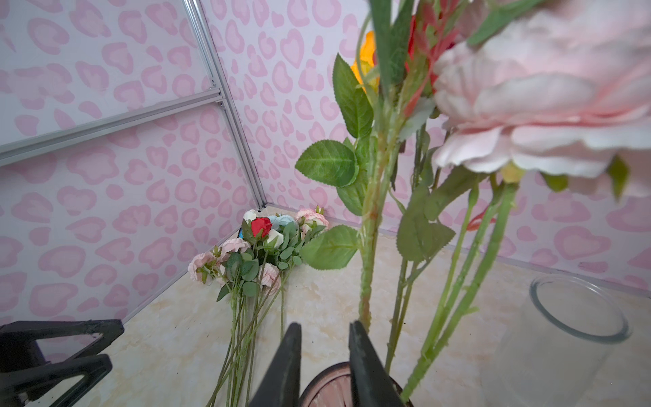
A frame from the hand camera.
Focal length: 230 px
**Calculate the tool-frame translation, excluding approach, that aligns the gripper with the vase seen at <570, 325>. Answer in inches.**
9.0 to the right and 3.8 down

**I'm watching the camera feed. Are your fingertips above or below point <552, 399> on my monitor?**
above

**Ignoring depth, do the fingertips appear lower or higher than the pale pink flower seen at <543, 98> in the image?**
lower

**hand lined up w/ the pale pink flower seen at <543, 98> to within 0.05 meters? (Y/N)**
N

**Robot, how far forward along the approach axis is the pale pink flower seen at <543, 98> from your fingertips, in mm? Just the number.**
6

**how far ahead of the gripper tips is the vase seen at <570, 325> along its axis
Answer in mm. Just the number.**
74

